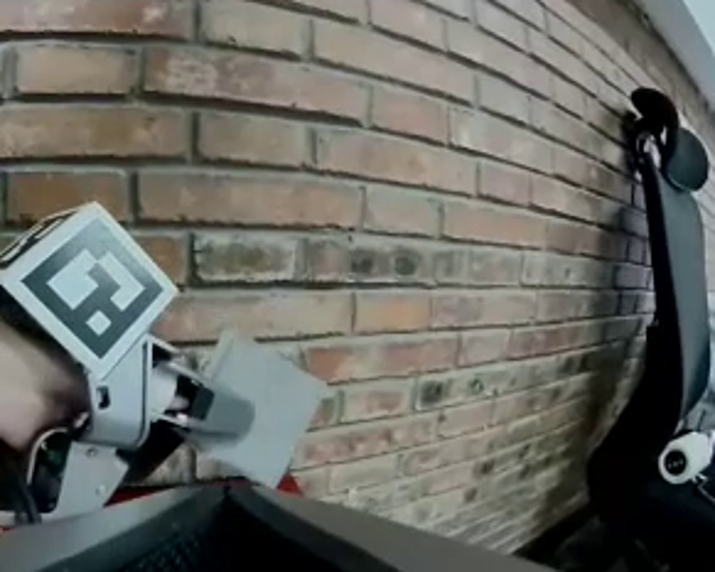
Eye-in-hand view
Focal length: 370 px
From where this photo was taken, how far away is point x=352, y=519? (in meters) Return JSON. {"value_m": 0.084}
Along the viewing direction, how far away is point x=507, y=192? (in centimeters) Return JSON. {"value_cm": 55.7}
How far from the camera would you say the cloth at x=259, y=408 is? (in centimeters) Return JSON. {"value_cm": 26.2}
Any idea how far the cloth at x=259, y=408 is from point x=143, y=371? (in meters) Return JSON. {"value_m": 0.124}
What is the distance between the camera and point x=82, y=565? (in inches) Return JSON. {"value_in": 1.7}
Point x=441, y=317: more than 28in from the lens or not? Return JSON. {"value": false}
